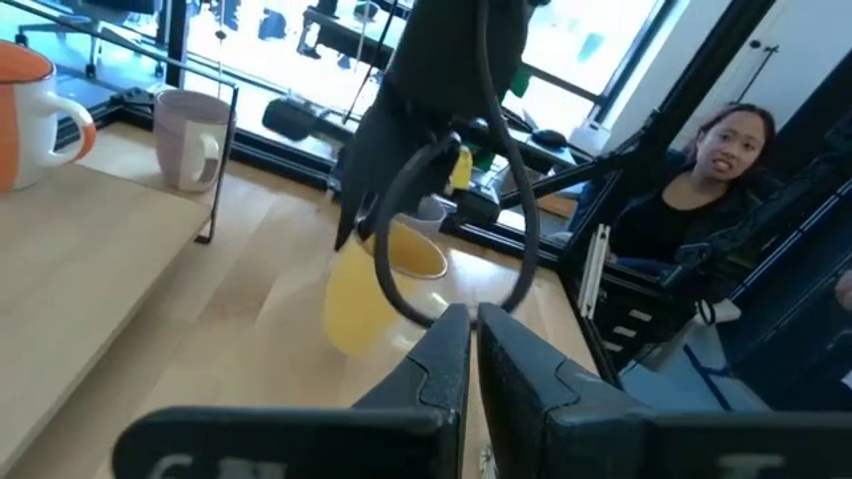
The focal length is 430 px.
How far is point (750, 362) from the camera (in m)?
2.376
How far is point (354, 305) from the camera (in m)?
0.362
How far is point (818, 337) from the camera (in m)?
2.100
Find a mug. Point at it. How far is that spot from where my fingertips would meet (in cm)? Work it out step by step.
Where the fingertips would meet: pixel (469, 319), depth ~ 11.0 cm
Mug: pixel (191, 113), depth ~ 50.3 cm
Ahead = object depth - fingertip depth = 50.3 - 11.0 = 39.3 cm
Right of the fingertips ~ -29.1 cm
Down from the fingertips ~ -17.2 cm
Straight-line distance = sqrt(ahead**2 + right**2 + down**2) = sqrt(39.3**2 + (-29.1)**2 + (-17.2)**2) = 51.8 cm
